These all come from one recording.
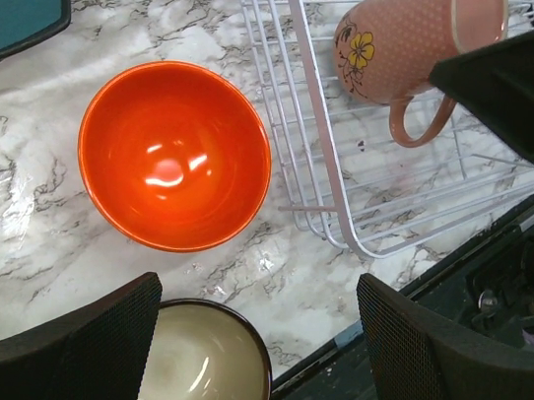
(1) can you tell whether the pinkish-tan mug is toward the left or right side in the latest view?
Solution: right
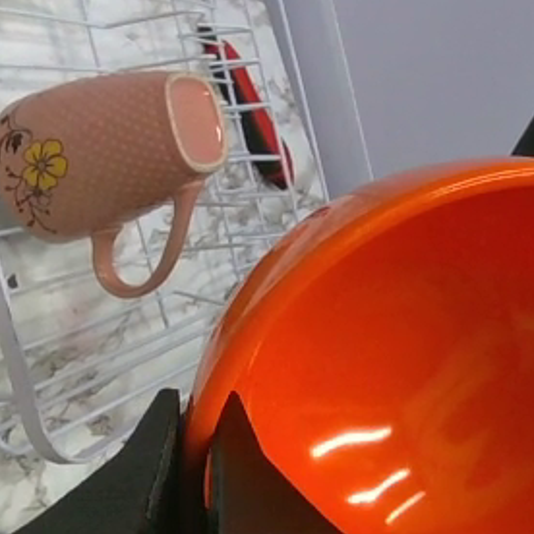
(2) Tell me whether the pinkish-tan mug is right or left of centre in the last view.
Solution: left
